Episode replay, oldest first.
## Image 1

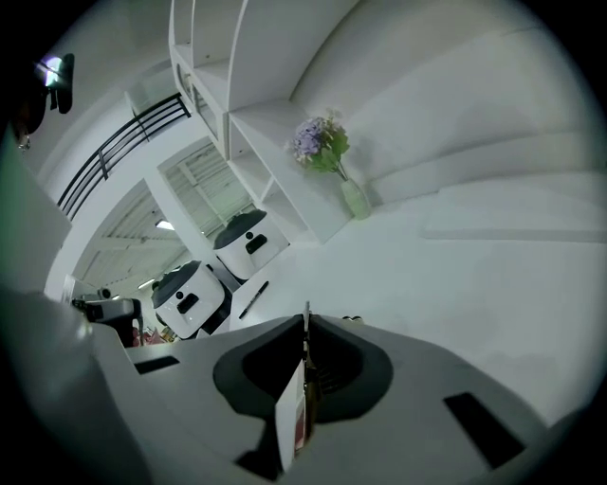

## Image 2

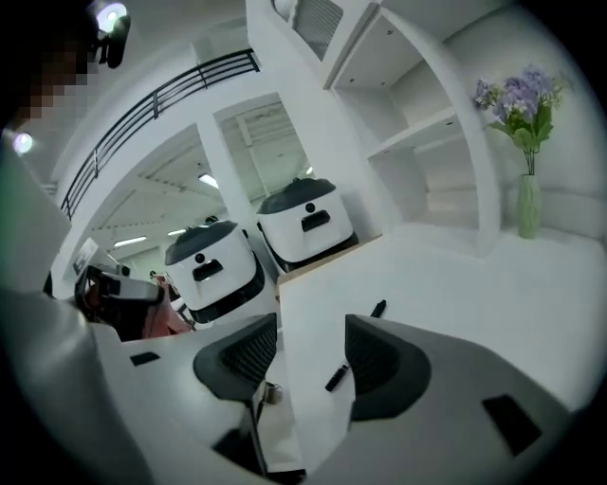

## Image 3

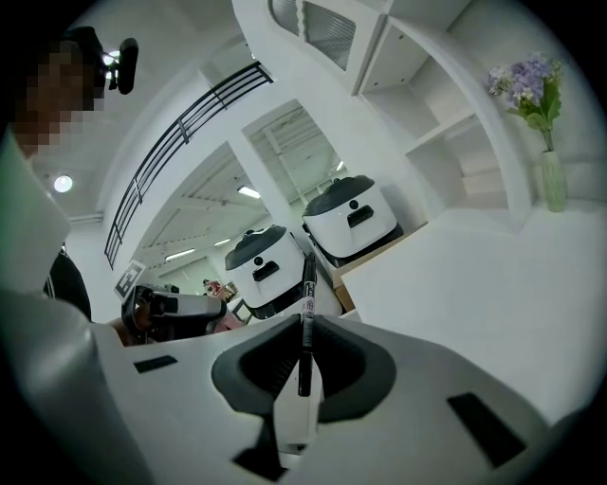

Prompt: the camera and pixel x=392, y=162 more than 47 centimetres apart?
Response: yes

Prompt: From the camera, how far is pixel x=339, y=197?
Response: approx. 77.3 centimetres

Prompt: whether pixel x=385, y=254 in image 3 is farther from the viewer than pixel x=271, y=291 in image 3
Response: no

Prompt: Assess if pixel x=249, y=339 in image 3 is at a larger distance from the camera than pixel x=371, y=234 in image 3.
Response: no

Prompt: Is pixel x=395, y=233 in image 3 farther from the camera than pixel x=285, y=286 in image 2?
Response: yes

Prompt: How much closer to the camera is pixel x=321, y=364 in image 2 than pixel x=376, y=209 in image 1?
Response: 28.2 centimetres

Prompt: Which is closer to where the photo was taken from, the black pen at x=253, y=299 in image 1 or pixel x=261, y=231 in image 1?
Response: the black pen at x=253, y=299 in image 1

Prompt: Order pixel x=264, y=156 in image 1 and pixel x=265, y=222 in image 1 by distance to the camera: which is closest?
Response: pixel x=264, y=156 in image 1

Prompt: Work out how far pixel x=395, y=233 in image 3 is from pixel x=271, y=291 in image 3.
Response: approx. 86.3 centimetres

